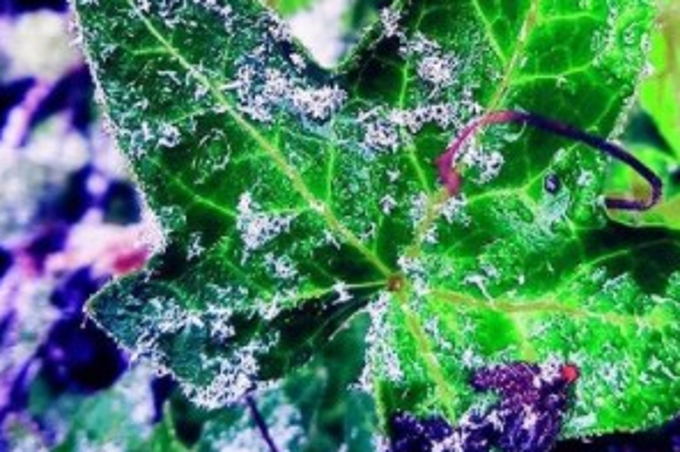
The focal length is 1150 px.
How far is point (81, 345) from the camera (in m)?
0.11
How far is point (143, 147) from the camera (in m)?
0.08
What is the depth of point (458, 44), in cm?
8.2
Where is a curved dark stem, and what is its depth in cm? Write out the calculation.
Pixel: (561, 131)
Opposite edges: (458, 136), (660, 180)
Apparent size = sqrt((660 - 458)^2 + (180 - 136)^2) = 207 px
True size ≈ 1.5 cm
Distance = focal length * true size / apparent size = 1150 * 1.5 / 207 = 8.3 cm
